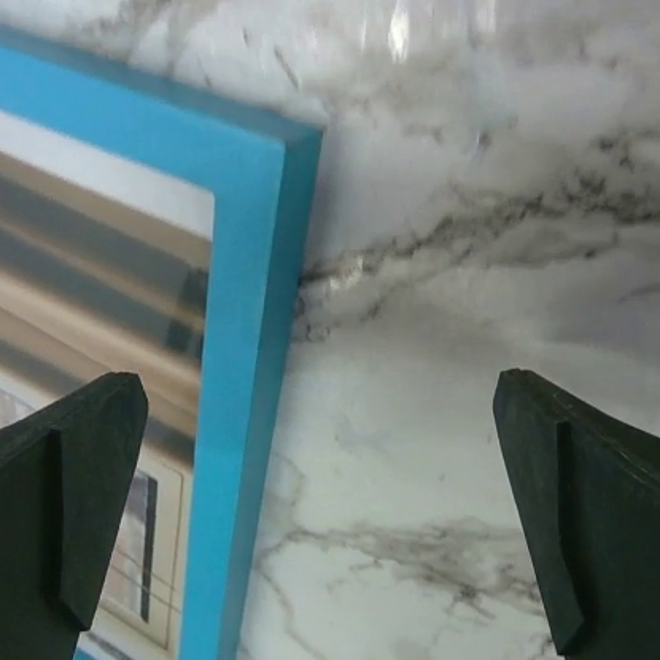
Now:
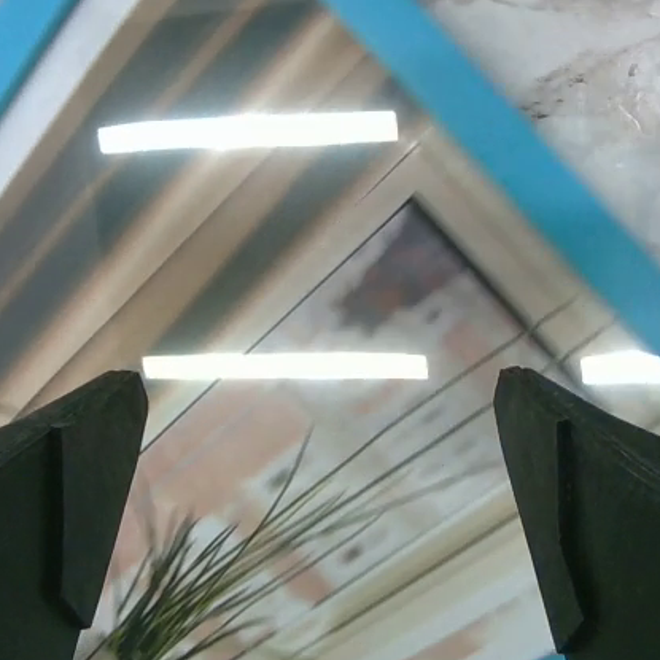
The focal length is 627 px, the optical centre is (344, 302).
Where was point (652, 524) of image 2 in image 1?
on the gripper
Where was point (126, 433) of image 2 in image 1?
on the gripper
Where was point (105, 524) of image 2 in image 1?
on the gripper
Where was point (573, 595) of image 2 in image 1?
on the gripper
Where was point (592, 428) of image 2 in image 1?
on the gripper
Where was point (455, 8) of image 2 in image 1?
out of view
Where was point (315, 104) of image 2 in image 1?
out of view
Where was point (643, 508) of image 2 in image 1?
on the gripper
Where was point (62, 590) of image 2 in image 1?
on the gripper
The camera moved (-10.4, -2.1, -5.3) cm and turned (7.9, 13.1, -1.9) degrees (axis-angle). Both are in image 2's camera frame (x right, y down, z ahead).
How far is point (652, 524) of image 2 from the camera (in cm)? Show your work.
Match in image 1: it moves with the camera, so can't triangulate
Estimated depth ≈ 7.6 cm
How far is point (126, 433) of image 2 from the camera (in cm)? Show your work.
Match in image 1: it moves with the camera, so can't triangulate
Estimated depth ≈ 13.5 cm
